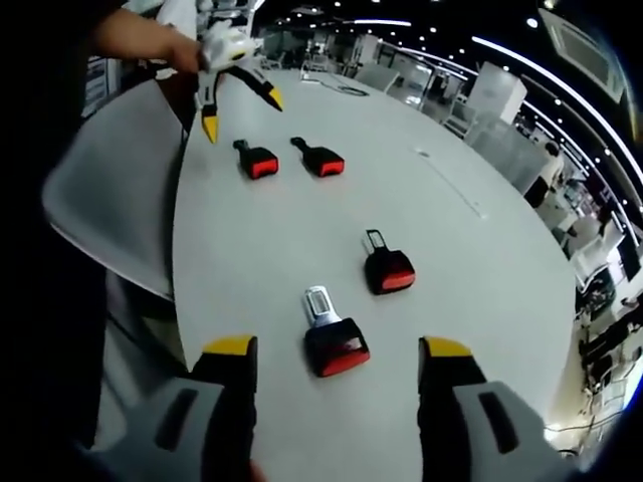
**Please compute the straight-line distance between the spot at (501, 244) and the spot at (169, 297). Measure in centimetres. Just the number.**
60.5

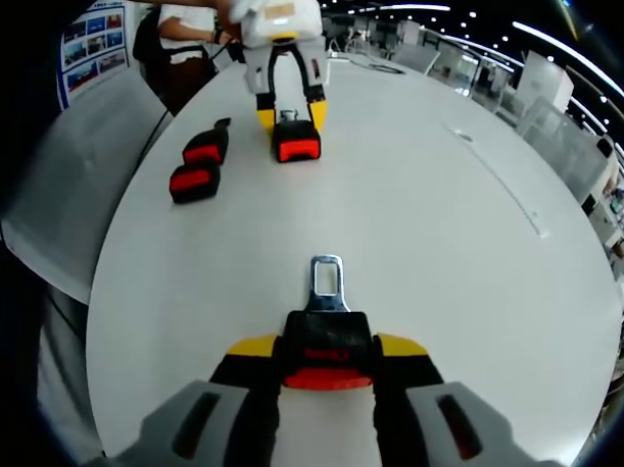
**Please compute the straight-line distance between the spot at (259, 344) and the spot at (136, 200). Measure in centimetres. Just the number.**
25.1

